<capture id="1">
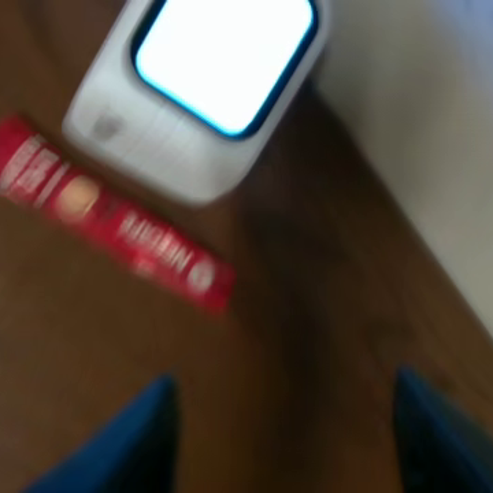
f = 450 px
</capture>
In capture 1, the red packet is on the left.
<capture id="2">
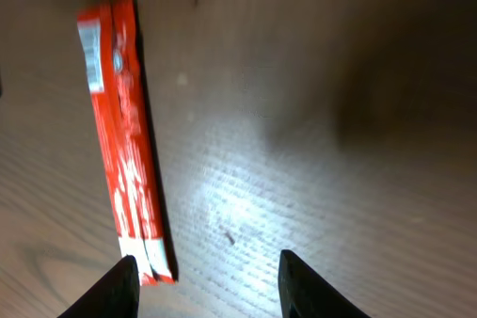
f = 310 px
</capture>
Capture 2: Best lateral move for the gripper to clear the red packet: right.
